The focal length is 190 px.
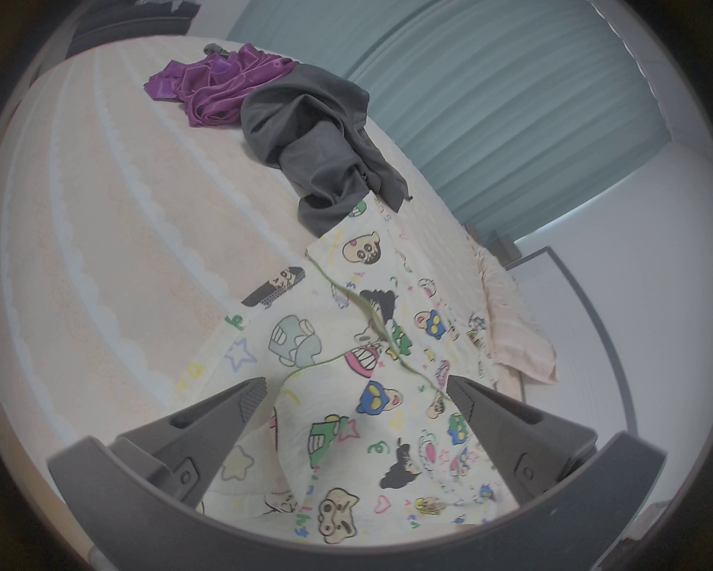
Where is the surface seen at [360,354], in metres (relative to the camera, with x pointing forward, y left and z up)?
(0.175, -0.005, -0.065)

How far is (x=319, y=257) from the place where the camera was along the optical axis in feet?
0.648

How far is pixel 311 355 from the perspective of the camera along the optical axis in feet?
0.484

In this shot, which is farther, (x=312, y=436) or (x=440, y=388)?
(x=440, y=388)

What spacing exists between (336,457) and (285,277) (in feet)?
0.519

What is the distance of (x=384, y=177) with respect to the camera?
1.072 ft

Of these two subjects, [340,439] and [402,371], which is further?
[402,371]

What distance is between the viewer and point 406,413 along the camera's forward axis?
0.187 meters

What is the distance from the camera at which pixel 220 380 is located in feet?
0.327

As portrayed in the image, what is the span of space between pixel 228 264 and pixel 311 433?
0.476ft

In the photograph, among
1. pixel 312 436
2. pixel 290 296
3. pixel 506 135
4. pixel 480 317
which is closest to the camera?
pixel 312 436

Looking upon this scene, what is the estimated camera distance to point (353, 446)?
0.133 metres

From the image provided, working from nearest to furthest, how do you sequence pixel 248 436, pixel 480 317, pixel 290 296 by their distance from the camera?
pixel 248 436
pixel 290 296
pixel 480 317

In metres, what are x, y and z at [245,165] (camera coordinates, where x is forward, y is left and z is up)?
(0.187, 0.131, 0.144)

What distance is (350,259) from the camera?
0.217m

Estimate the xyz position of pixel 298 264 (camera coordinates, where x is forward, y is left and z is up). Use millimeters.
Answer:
(183, 56, 21)

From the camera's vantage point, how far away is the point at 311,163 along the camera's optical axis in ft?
0.678

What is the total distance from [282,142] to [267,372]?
0.260 metres

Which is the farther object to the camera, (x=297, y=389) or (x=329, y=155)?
(x=329, y=155)

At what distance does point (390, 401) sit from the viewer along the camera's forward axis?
6.93 inches

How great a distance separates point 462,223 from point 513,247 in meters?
0.450

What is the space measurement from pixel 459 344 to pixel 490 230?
149.9 cm

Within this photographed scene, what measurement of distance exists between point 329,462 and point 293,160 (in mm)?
317
